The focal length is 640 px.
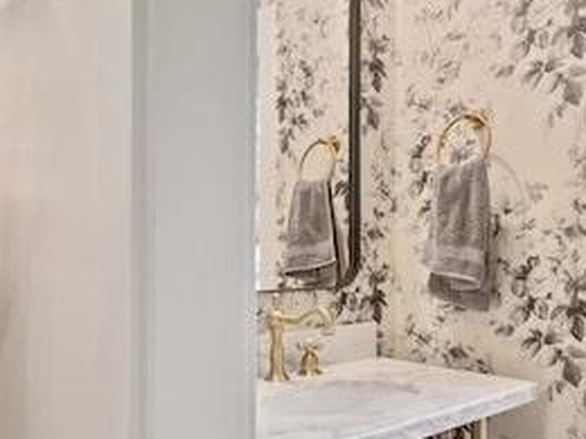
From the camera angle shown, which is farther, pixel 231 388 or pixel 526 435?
pixel 526 435

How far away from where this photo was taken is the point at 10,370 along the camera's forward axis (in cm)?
99

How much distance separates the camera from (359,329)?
1809mm

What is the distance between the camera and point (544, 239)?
1531 mm

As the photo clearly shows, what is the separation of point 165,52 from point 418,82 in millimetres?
1298

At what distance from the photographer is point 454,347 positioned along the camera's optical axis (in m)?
1.72

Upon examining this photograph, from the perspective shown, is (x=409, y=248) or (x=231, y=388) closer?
(x=231, y=388)

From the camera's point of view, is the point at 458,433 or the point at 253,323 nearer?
the point at 253,323

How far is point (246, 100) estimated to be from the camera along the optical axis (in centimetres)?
77

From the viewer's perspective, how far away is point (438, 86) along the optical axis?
1826 mm

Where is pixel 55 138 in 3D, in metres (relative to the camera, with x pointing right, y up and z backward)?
(-0.28, 0.09, -0.87)

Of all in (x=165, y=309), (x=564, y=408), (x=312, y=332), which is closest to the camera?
(x=165, y=309)

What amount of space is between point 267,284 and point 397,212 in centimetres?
50

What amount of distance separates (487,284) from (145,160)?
46.0 inches

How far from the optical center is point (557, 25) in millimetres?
1531

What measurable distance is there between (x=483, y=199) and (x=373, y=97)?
474 millimetres

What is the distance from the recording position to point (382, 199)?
6.17 feet

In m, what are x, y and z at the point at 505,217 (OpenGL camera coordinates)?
(0.57, 0.01, -1.62)

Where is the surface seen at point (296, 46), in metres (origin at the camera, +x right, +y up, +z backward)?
(0.03, 0.45, -1.75)

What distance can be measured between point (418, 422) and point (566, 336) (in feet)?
1.73

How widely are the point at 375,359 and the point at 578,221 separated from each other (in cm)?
71

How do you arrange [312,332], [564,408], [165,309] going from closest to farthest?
[165,309] → [564,408] → [312,332]

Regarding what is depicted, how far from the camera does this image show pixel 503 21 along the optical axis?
1.66 metres
